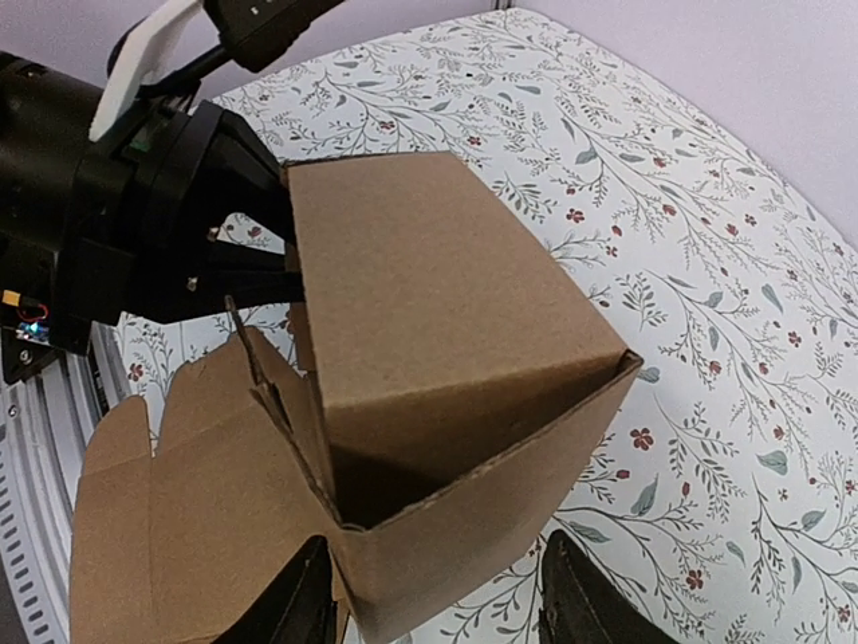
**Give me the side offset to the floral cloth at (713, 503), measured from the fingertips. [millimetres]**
Close to 193 millimetres to the right.

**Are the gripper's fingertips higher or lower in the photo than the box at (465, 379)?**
In the photo, the gripper's fingertips appear lower than the box at (465, 379).

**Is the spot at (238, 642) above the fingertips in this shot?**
No.

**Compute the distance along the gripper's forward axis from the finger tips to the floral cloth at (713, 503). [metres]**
About 0.115 metres, forward only.

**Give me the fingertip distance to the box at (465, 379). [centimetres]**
Distance is 4.8 centimetres.

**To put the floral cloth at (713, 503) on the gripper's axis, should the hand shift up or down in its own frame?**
Go down.

